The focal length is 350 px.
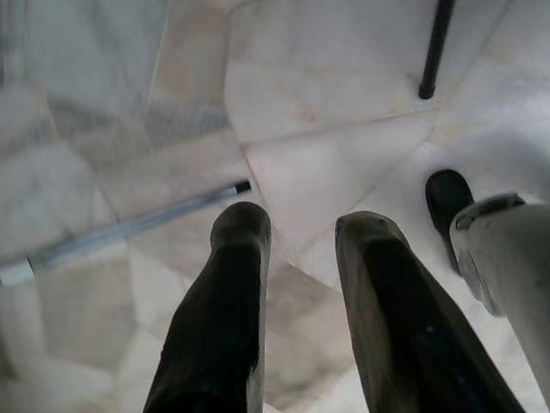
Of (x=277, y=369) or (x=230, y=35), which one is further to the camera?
(x=277, y=369)

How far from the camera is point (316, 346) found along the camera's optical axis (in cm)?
69.6

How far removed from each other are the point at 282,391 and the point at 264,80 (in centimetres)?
62.3

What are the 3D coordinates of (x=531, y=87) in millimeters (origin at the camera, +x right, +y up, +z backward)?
(397, 185, -538)

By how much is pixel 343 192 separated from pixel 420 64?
0.242m

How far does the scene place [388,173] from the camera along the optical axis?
60.3cm

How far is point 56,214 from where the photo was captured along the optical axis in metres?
0.783

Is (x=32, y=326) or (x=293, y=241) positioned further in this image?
(x=32, y=326)

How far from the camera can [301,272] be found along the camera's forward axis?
26.42 inches

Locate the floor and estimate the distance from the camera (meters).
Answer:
[327,103], 0.603 meters

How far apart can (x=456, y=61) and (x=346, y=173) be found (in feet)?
0.804

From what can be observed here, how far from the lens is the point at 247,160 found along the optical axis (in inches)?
25.61

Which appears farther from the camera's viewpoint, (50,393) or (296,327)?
(50,393)

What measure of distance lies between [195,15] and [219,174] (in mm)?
284

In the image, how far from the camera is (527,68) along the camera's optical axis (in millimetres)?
535

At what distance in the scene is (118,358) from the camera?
83.1 centimetres

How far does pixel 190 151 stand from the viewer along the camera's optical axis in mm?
669

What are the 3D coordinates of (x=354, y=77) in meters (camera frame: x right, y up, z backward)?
(0.134, 0.215, -0.586)
